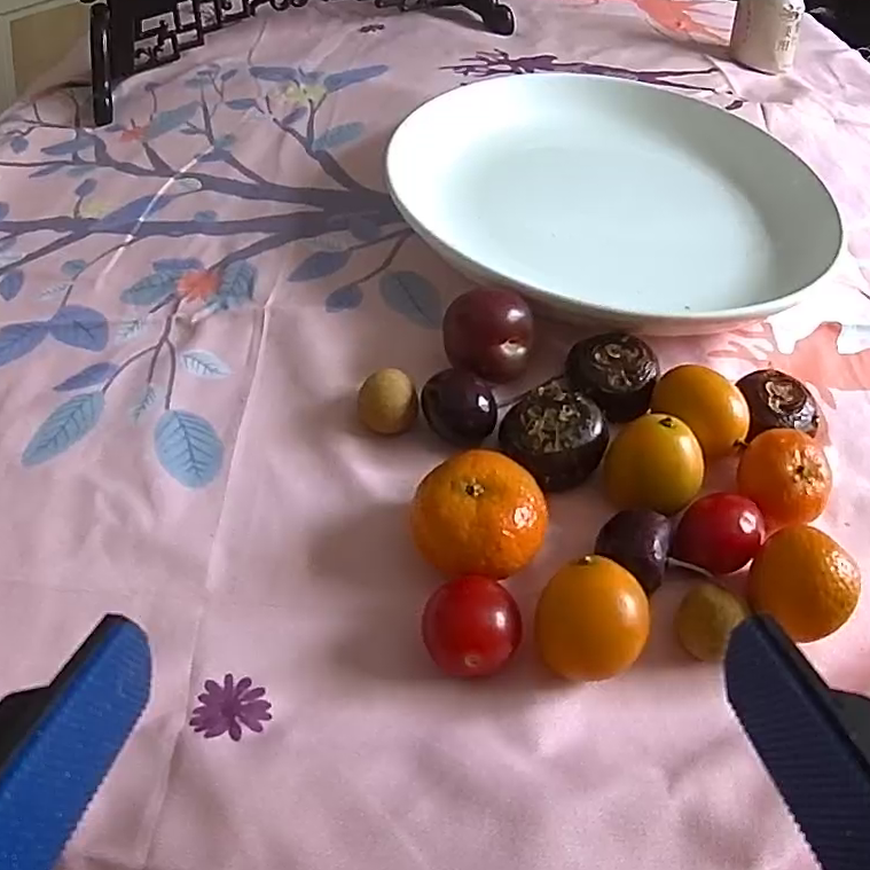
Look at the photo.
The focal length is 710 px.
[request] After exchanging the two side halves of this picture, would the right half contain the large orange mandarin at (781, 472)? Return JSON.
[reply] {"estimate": "no"}
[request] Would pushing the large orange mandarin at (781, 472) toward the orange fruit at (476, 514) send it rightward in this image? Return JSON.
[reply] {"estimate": "no"}
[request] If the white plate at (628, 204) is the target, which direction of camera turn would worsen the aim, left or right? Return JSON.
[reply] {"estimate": "left"}
